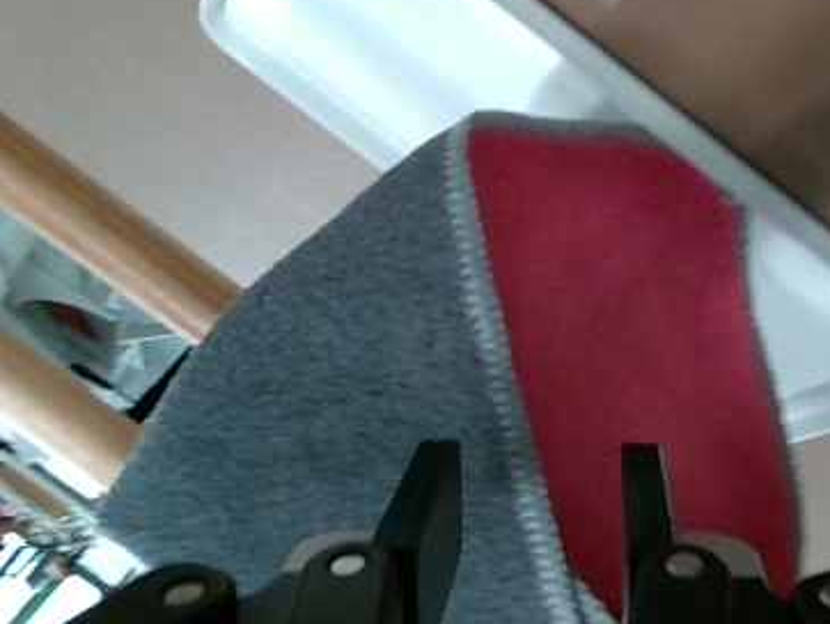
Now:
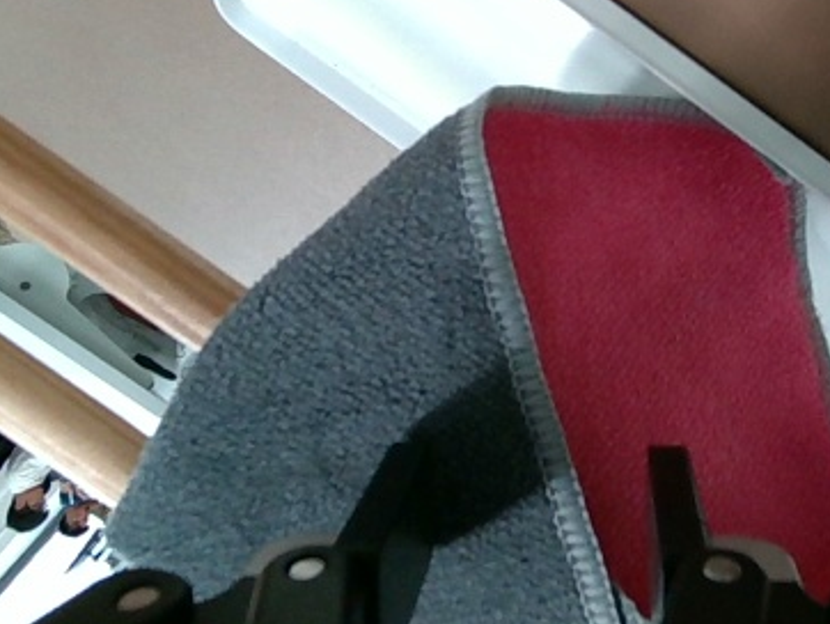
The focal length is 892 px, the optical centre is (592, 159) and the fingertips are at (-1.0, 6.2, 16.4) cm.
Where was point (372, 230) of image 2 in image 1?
[364, 238]
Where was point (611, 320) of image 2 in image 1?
[572, 324]
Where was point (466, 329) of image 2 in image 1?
[445, 330]
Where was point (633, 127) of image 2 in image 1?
[596, 150]
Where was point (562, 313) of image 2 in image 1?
[530, 317]
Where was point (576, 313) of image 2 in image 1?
[542, 317]
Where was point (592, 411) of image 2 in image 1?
[554, 407]
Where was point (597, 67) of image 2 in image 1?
[563, 94]
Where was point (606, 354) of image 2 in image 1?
[568, 355]
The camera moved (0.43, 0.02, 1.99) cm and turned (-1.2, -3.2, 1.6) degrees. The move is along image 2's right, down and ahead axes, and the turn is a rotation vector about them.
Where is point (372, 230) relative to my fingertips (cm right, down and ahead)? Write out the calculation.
In image 1: (364, 238)
Lens distortion: small
With the camera's turn undone = (364, 238) rotated by (1.2, 3.2, -1.6) degrees = (419, 224)
Disparity in x = 419 - 372 = 47 px
Pixels from centre = 419 - 592 = -173 px
Depth = (focal length * move right - pixels from centre * move ahead) / disparity = (892 * 0.43 - (-173) * 1.99) / 47 = (383.56 - (-344.27)) / 47 = 727.83 / 47 = 15.5 cm
Right of the camera = (x - centre x) * depth / focal length = (372 - 592) * 15.5 / 892 = -3.8 cm
Down from the camera = (y - centre y) * depth / focal length = (230 - 159) * 15.5 / 892 = 1.2 cm
Offset = (right, down, depth) - fingertips = (-3.8, 1.2, 15.5) - (-1.0, 6.2, 16.4) = (-2.8, -5.0, -0.9) cm
Between the fingers? no
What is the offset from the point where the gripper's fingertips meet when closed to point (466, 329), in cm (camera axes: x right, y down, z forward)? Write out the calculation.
In image 1: (445, 330)
Lens distortion: small
With the camera's turn undone = (445, 330) rotated by (1.2, 3.2, -1.6) degrees = (501, 313)
Disparity in x = 501 - 466 = 35 px
Pixels from centre = 501 - 592 = -91 px
Depth = (focal length * move right - pixels from centre * move ahead) / disparity = (892 * 0.43 - (-91) * 1.99) / 35 = (383.56 - (-181.09)) / 35 = 564.65 / 35 = 16.1 cm
Right of the camera = (x - centre x) * depth / focal length = (466 - 592) * 16.1 / 892 = -2.3 cm
Down from the camera = (y - centre y) * depth / focal length = (329 - 159) * 16.1 / 892 = 3.1 cm
Offset = (right, down, depth) - fingertips = (-2.3, 3.1, 16.1) - (-1.0, 6.2, 16.4) = (-1.3, -3.1, -0.3) cm
Between the fingers? no
